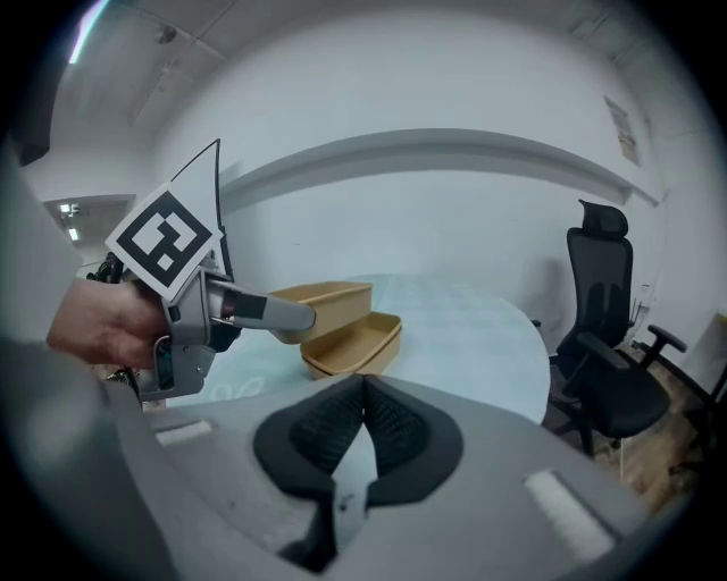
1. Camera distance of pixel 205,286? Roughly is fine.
104 mm
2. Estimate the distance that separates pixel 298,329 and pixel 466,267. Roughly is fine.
1009 mm
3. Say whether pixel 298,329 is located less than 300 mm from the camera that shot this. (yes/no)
Yes
